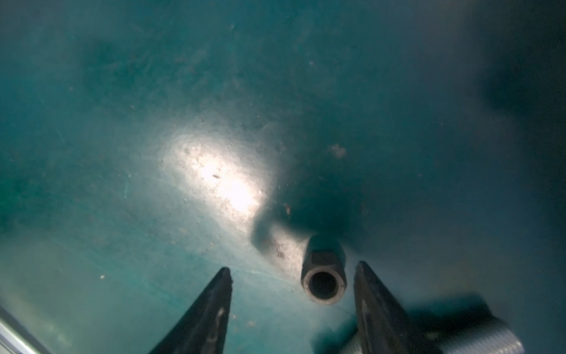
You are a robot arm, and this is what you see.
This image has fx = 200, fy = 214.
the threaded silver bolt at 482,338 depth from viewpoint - 10 cm
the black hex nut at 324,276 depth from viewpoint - 10 cm
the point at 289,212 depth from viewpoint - 11 cm
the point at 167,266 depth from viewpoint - 13 cm
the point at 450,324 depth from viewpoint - 11 cm
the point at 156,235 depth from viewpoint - 12 cm
